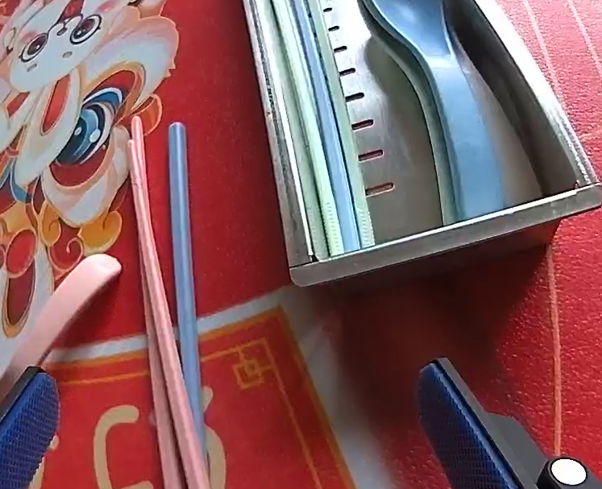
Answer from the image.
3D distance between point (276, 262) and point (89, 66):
19.2 centimetres
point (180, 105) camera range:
24.0 centimetres
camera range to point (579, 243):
16.0 centimetres
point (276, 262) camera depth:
19.1 centimetres
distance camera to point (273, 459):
16.1 centimetres
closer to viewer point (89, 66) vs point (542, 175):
point (542, 175)
